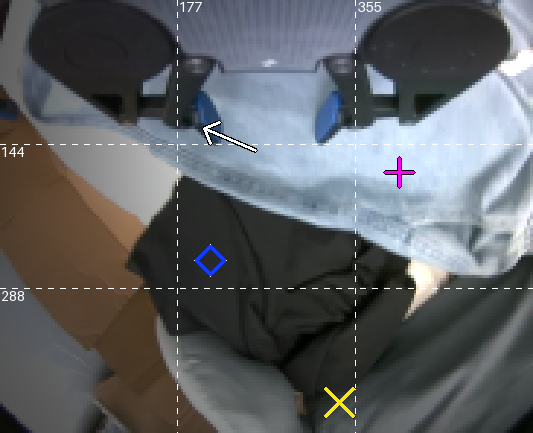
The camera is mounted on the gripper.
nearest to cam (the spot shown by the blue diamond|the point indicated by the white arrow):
the point indicated by the white arrow
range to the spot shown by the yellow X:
18.0 centimetres
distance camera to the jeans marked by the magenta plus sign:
16.4 centimetres
